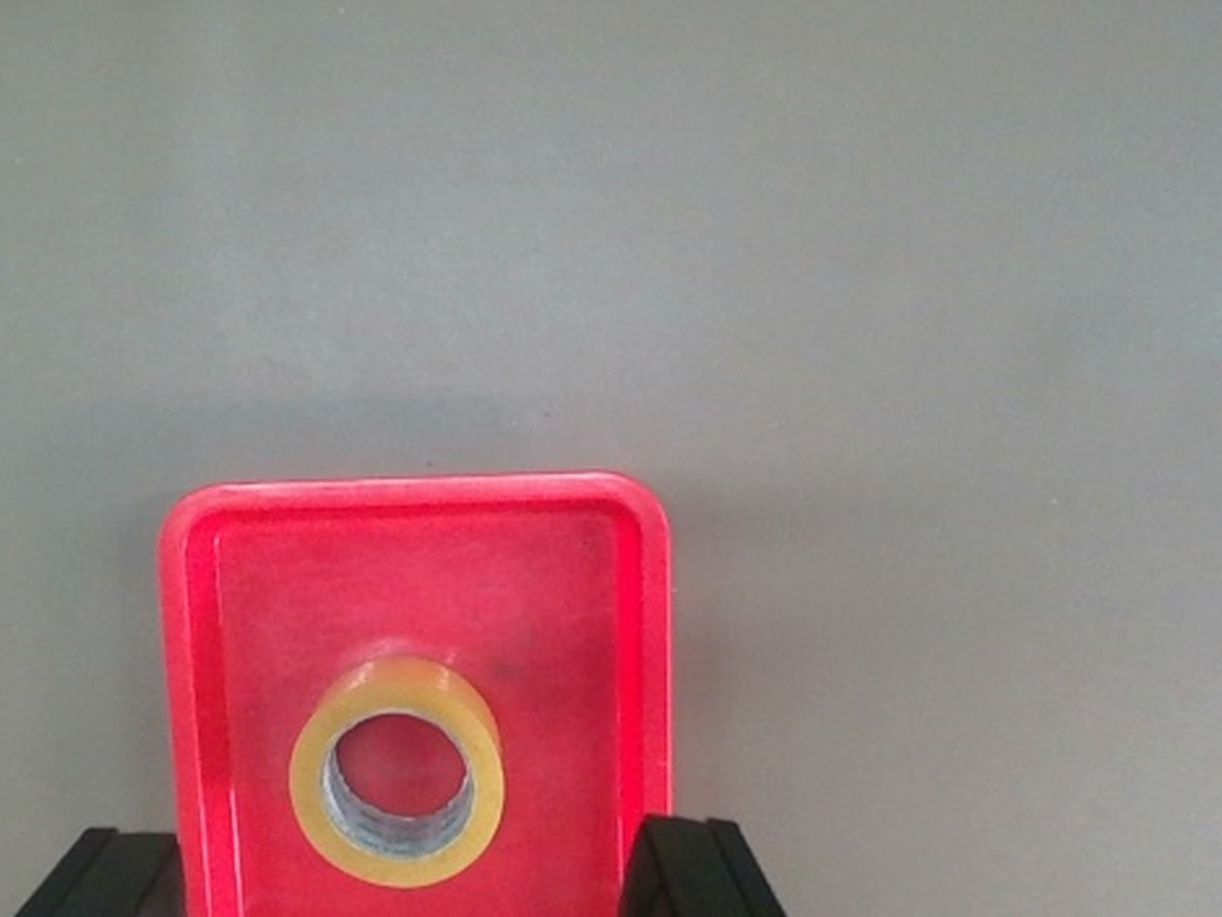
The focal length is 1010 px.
<question>Where would you grab the red tray @ <420, 493>, its right or left side, to pull it out toward the nearest side edge of the image?</question>
<answer>Left</answer>
<question>In the picture, is moving to the red tray @ <420, 493> from the centre a move away from or towards the right edge?</question>
<answer>Away from</answer>
